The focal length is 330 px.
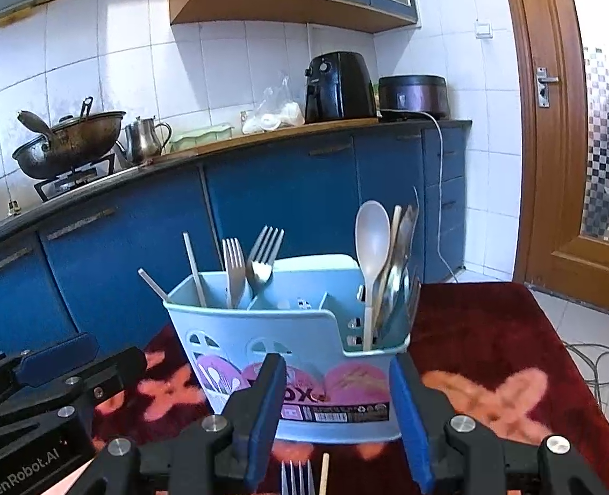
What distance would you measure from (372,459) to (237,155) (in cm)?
67.2

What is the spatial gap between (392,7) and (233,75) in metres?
0.788

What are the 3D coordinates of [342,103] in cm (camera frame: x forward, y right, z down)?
(110.8, 12.5, -52.2)

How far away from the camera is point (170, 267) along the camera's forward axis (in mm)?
688

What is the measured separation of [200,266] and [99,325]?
0.273 metres

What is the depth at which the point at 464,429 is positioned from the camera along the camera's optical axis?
0.219ft

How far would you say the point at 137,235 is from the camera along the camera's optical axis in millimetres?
628

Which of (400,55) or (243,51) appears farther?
(400,55)

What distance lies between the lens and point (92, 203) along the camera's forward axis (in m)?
0.553

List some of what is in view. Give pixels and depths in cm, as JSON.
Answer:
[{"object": "light blue utensil caddy", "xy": [292, 336], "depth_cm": 21.8}]

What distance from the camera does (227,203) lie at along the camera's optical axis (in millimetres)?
748

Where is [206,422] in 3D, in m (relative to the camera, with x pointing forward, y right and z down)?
(0.074, -0.027, 0.045)

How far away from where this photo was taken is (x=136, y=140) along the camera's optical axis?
3.022 feet

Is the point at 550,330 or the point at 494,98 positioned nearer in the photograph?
the point at 550,330

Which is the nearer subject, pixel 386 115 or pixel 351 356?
pixel 351 356

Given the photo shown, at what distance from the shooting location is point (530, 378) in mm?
263

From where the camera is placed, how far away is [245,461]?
0.207 ft

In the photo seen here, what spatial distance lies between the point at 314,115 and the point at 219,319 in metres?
1.103
